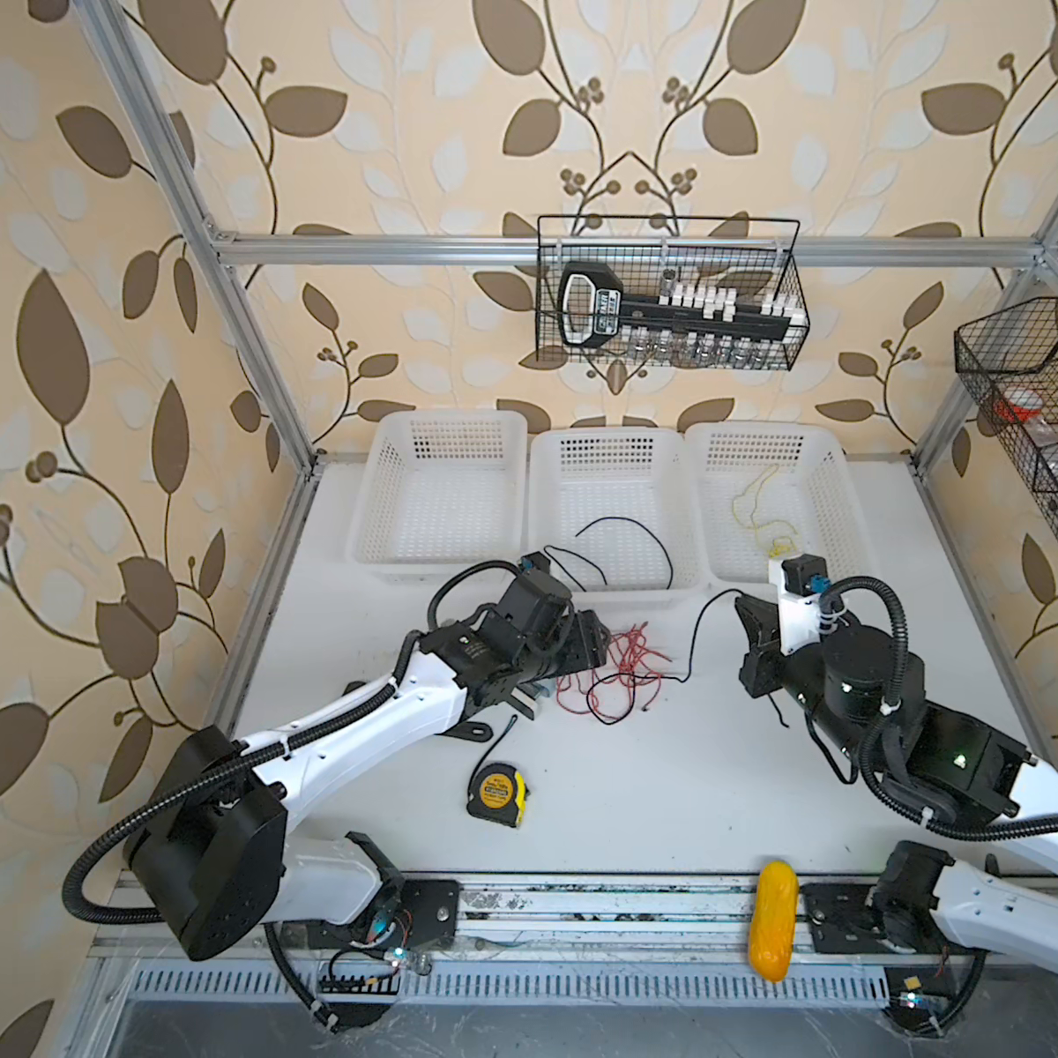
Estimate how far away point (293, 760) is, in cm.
45.4
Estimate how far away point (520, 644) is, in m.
0.63
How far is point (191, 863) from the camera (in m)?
0.44
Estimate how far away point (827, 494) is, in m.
1.09
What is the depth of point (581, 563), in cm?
107.1
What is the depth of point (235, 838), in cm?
40.9
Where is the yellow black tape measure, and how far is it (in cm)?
(498, 793), 81.3 cm
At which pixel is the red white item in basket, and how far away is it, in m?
(1019, 406), 0.821 m
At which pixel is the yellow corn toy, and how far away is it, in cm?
(775, 898), 73.4 cm
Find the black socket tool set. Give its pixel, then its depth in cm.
(594, 309), 85.6 cm
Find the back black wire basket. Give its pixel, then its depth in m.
(613, 292), 0.834 m
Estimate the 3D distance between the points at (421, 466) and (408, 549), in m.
0.18
